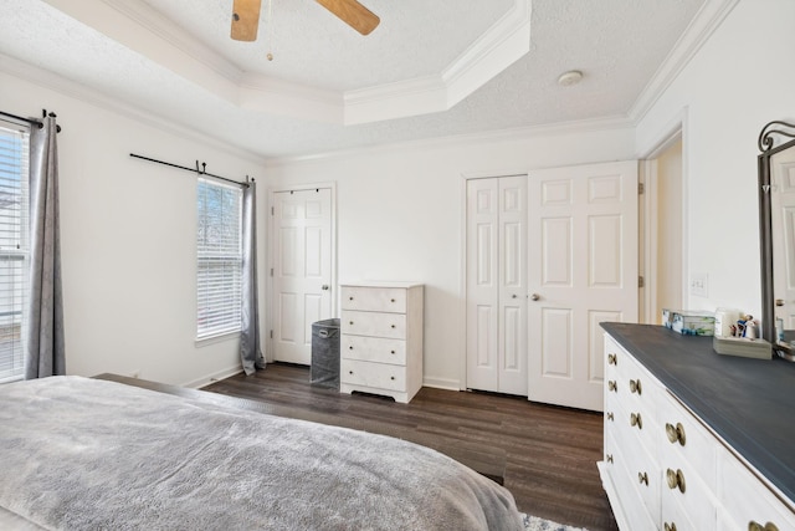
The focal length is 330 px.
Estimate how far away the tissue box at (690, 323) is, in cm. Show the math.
Opposite edges: (670, 322), (715, 324)
Physical size ≈ 19.1 cm
Size in pixels = √((715 - 670)² + (324 - 322)²) = 45 px
Depth = focal length × physical size / size in pixels = 330 × 19.1 / 45 = 140.1 cm
